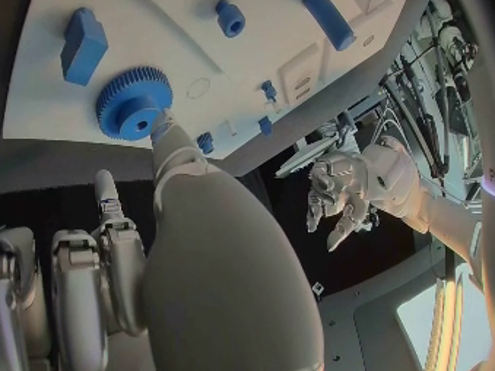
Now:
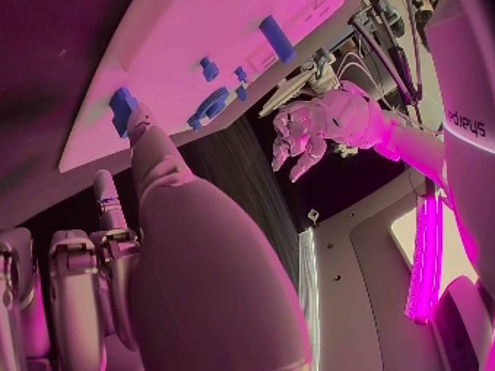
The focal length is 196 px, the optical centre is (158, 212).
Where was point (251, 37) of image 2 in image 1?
[297, 17]
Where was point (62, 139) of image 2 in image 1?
out of view
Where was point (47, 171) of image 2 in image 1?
out of view
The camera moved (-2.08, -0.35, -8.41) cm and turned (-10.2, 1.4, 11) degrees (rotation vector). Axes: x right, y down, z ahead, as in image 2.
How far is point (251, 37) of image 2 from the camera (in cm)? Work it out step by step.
Match in image 1: (297, 17)
Lens distortion: too large to triangulate
Depth by eye ≈ 15.9 cm
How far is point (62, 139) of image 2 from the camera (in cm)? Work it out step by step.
Match in image 1: out of view, so can't triangulate
Depth by eye ≈ 15.0 cm
